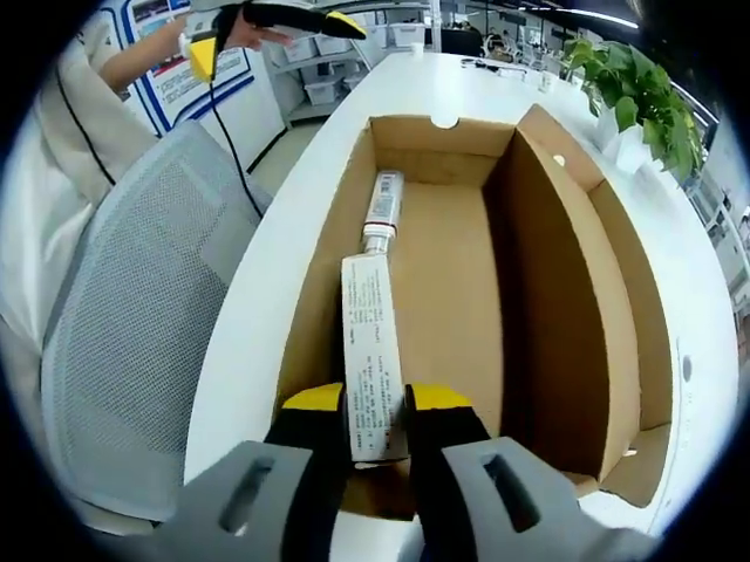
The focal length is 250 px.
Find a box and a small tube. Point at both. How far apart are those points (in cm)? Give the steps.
Box: pixel (530, 310), depth ~ 16.2 cm
Small tube: pixel (381, 223), depth ~ 20.8 cm
Difference across the image ~ 13.5 cm
Depth difference = 20.8 - 16.2 = 4.6 cm
Straight-line distance = sqrt(difference across the image**2 + depth difference**2) = sqrt(13.5**2 + 4.6**2) = 14.3 cm
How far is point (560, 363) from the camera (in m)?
0.112
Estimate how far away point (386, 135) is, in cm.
22.3
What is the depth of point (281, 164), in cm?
176.1
